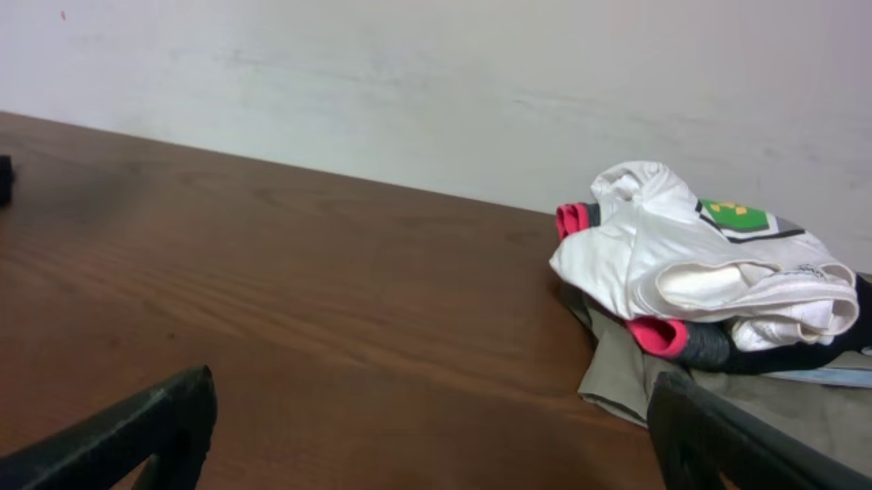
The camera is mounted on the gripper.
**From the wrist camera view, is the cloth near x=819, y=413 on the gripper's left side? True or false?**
false

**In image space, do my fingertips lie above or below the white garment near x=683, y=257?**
below

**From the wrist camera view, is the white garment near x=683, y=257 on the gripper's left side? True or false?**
false

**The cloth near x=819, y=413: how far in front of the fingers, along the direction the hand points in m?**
0.153

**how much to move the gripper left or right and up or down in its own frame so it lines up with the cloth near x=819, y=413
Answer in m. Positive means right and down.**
[0.262, 0.157]

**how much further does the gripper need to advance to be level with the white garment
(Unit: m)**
0.235

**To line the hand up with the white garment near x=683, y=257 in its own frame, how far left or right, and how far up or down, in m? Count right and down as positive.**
[0.193, 0.081]

